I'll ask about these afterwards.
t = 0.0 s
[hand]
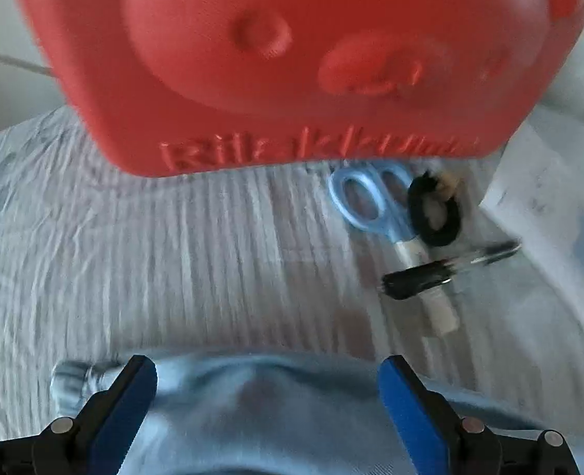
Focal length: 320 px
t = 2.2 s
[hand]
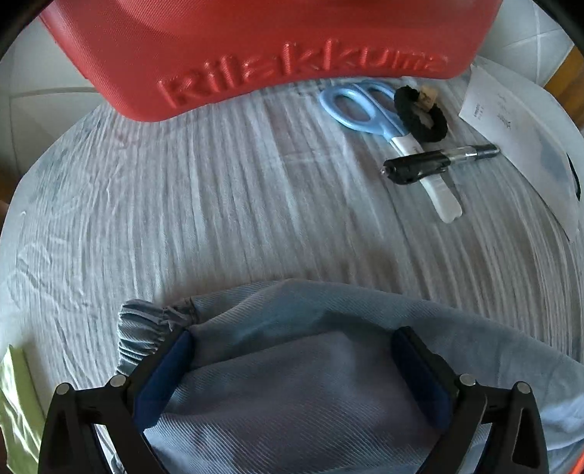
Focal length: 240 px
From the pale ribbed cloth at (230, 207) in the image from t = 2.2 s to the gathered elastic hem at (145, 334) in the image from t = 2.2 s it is 0.083 metres.
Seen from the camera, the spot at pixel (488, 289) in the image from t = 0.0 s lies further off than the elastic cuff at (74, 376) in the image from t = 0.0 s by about 0.044 metres.
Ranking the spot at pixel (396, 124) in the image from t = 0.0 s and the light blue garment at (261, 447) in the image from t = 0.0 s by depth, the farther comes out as the spot at pixel (396, 124) in the image from t = 0.0 s.
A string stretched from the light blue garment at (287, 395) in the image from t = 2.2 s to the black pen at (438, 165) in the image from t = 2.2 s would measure 0.143 metres.
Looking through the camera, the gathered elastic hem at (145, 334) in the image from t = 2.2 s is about 0.102 metres away.
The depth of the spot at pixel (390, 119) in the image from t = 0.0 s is 0.162 metres.
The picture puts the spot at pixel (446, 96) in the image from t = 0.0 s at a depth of 0.142 metres.
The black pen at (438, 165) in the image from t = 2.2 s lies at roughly 0.117 metres from the camera.
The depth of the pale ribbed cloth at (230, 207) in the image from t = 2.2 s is 0.125 metres.
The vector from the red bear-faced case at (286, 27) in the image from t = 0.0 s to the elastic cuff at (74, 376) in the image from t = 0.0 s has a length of 0.198 metres.
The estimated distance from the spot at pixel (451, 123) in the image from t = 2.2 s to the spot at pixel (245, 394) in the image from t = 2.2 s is 0.226 metres.
